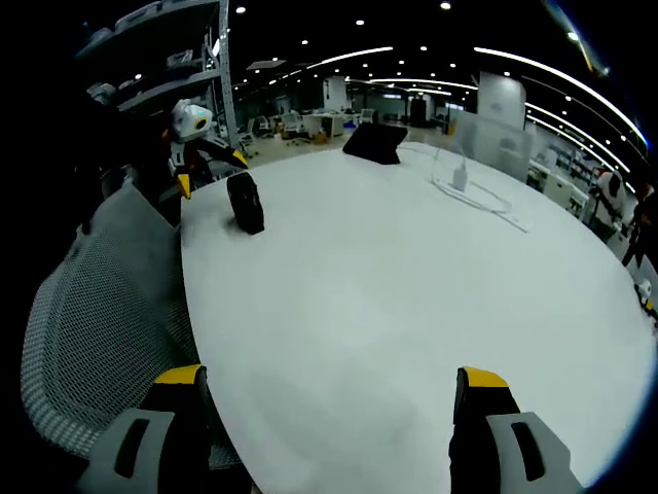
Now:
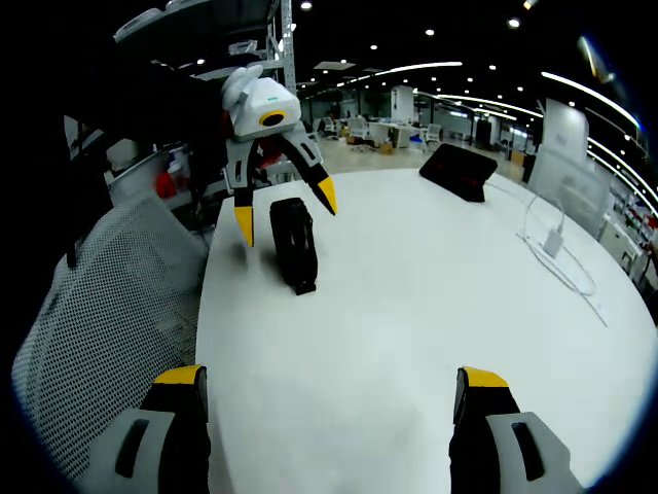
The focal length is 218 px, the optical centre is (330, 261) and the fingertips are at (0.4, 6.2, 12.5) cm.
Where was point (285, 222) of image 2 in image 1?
[238, 187]
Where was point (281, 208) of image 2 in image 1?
[234, 179]
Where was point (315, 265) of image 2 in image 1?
[261, 212]
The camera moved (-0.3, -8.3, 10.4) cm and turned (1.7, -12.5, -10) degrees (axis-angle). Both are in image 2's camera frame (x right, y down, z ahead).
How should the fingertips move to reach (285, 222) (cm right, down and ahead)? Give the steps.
Same point in image 1: (238, 187)
Lens distortion: too large to triangulate
Estimated depth: about 24.2 cm
Right of the camera: about -5.2 cm
Down from the camera: about -4.4 cm
From the fingertips = (right, down, depth) - fingertips = (-5.2, -4.4, 24.2) - (0.4, 6.2, 12.5) = (-5.6, -10.6, 11.7) cm
Is that point where the fingertips would close? no
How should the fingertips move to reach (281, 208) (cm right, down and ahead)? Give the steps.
Same point in image 1: (234, 179)
Lens distortion: too large to triangulate
Estimated depth: about 24.9 cm
Right of the camera: about -5.9 cm
Down from the camera: about -6.3 cm
From the fingertips = (right, down, depth) - fingertips = (-5.9, -6.3, 24.9) - (0.4, 6.2, 12.5) = (-6.3, -12.5, 12.4) cm
Is that point where the fingertips would close? no
